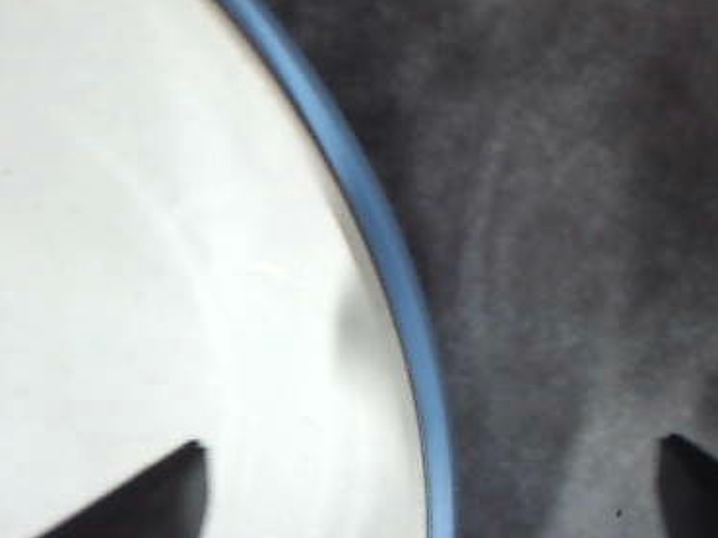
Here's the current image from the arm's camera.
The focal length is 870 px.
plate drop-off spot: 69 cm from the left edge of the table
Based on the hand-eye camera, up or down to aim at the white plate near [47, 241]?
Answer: up
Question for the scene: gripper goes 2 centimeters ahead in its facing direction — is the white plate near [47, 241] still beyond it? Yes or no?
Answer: Yes
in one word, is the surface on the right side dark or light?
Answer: dark
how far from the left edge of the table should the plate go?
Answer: 69 cm
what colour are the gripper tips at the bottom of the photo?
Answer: the gripper tips are black.
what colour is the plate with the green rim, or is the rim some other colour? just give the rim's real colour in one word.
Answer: blue
